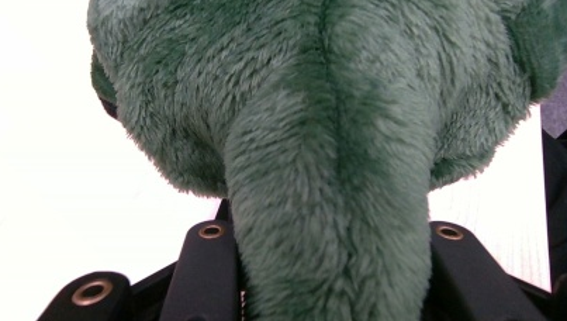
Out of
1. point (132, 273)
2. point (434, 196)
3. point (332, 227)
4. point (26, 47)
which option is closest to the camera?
point (332, 227)

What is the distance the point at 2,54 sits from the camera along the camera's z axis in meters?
0.263

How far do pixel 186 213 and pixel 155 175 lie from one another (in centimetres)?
3.8

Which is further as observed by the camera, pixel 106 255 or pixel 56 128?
pixel 56 128

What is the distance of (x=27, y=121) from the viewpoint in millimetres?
239

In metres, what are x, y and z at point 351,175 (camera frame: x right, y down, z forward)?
(0.013, 0.003, 0.061)

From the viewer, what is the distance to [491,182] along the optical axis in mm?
227

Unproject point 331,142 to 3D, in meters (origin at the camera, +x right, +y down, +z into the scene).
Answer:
(0.010, -0.004, 0.062)

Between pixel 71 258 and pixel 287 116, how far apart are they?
211 mm

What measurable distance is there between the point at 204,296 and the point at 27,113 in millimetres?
270

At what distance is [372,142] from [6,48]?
0.342 meters

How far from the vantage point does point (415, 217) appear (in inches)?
2.47

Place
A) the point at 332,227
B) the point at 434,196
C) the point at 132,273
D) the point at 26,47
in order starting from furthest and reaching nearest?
the point at 26,47, the point at 434,196, the point at 132,273, the point at 332,227

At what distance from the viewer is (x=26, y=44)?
0.267 meters

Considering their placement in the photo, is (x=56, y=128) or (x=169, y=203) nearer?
(x=169, y=203)

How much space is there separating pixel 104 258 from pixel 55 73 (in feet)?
0.542

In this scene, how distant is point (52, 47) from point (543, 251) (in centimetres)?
41.9

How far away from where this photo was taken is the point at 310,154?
0.062 meters

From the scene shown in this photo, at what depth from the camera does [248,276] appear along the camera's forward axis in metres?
0.067

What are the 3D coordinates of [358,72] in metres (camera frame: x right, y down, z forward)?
(0.015, -0.018, 0.062)

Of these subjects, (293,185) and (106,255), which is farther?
(106,255)

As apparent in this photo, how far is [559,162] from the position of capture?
0.319 m

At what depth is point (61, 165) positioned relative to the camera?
226 mm
